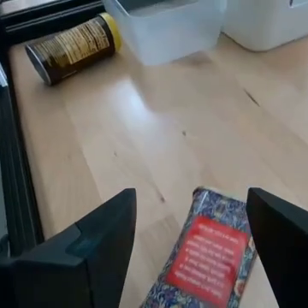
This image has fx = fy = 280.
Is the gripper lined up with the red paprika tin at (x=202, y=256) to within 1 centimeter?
No

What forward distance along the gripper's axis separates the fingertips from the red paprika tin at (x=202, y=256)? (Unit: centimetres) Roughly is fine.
Around 1 centimeter to go.

